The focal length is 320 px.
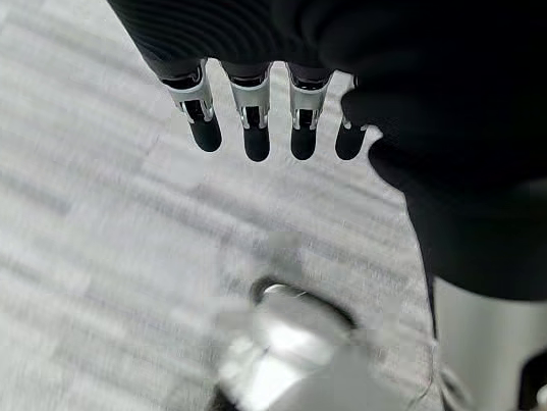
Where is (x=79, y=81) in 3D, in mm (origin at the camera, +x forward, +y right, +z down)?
(619, -366, -235)

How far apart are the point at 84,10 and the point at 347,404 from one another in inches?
31.71

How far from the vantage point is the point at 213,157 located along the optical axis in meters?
0.59

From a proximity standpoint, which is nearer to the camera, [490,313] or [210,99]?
[490,313]

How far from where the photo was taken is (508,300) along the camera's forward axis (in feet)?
0.20

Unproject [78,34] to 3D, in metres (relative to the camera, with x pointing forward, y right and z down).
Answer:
(0.641, -0.380, -0.334)

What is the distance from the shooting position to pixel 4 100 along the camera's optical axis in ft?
1.99

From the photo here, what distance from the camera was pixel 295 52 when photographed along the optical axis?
8.5 centimetres

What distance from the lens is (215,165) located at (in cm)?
58.7

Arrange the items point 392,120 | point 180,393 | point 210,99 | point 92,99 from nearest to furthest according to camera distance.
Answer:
point 392,120 < point 210,99 < point 180,393 < point 92,99

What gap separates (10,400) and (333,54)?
70.5cm

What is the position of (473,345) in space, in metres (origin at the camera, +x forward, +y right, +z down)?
(0.069, 0.044, 0.031)

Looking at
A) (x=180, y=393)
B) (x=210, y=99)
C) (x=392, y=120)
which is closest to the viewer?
(x=392, y=120)

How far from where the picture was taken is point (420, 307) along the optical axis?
539 millimetres

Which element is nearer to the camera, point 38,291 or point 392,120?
point 392,120

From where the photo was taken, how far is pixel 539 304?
5.9 centimetres

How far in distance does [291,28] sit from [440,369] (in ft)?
0.29

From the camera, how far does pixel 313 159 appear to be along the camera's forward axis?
595mm

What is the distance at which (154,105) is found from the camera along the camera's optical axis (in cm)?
61.1

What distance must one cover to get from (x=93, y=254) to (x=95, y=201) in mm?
93

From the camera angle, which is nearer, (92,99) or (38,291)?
(38,291)

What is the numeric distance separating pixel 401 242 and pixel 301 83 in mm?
481

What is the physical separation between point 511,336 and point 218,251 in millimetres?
513
